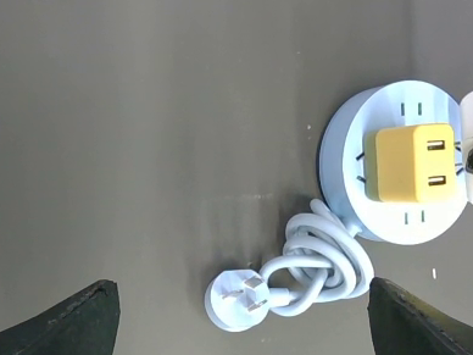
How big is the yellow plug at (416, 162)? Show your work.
True size: about 4.8 cm
Endpoints: (366, 165), (454, 161)
Size in pixels = sqrt((454 - 366)^2 + (165 - 161)^2) = 88 px
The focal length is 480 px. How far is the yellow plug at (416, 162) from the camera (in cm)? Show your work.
Distance from the camera = focal length * true size / size in pixels = 480 * 4.8 / 88 = 26.2 cm
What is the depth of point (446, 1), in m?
0.32
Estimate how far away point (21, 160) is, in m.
0.25
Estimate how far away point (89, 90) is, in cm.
25.6
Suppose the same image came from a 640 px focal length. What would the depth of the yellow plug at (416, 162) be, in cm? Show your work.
Distance from the camera = focal length * true size / size in pixels = 640 * 4.8 / 88 = 34.9 cm
